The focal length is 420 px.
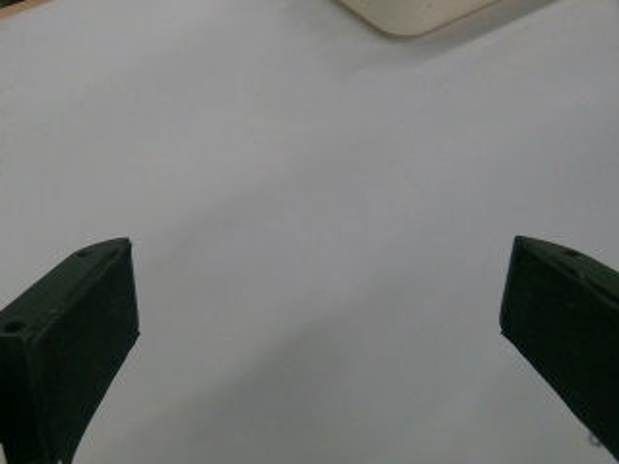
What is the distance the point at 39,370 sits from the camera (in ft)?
0.193

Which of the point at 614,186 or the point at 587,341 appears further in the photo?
the point at 614,186

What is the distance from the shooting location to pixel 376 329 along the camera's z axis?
0.496 feet

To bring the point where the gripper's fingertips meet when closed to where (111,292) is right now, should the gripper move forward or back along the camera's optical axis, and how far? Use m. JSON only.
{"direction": "back", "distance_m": 0.035}

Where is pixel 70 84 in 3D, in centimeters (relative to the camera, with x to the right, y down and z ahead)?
(-14.4, -8.9, 24.0)

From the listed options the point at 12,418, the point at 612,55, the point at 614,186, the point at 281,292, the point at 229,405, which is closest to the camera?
the point at 12,418

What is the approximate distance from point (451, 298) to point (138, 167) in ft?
0.500

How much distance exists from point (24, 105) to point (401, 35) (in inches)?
8.85

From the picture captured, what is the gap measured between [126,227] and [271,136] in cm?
8.2

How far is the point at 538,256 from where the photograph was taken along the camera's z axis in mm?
74

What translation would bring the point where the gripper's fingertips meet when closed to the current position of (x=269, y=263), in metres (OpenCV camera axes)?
(-0.016, 0.005, 0.053)

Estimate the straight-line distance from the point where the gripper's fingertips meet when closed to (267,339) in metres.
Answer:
0.050

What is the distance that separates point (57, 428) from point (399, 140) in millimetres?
179

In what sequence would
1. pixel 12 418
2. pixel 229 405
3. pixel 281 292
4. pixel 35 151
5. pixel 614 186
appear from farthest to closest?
pixel 35 151 → pixel 614 186 → pixel 281 292 → pixel 229 405 → pixel 12 418

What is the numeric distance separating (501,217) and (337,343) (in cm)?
8.7

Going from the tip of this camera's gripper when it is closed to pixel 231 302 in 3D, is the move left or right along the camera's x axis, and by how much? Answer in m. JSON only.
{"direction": "left", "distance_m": 0.030}

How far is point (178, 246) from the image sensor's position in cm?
17.3

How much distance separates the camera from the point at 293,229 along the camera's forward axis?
6.96 inches

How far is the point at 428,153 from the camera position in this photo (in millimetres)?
199

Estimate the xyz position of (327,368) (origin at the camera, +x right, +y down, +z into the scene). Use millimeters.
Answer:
(6, 46, 144)

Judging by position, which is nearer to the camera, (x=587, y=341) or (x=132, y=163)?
(x=587, y=341)

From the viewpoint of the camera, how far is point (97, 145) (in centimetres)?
20.9

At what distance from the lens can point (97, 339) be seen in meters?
0.075

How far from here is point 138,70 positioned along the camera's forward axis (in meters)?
0.245

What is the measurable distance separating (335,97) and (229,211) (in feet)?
0.292

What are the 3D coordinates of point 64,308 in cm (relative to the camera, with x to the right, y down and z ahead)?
(-4.0, 1.2, 6.5)

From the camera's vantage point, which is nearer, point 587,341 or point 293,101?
point 587,341
